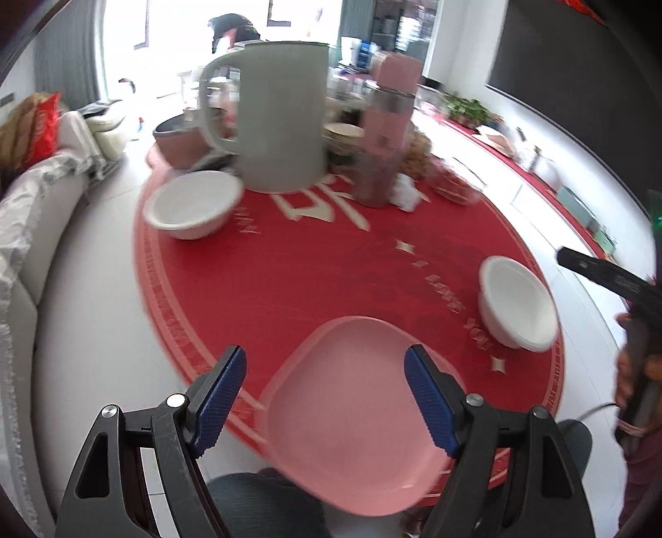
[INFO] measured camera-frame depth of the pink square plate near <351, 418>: 0.19 m
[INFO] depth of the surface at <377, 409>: 0.20 m
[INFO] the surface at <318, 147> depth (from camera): 0.36 m
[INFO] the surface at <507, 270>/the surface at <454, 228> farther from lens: The surface at <454, 228>
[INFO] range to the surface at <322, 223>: 0.33 m
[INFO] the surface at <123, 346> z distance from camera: 0.61 m
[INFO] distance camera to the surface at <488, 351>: 0.24 m
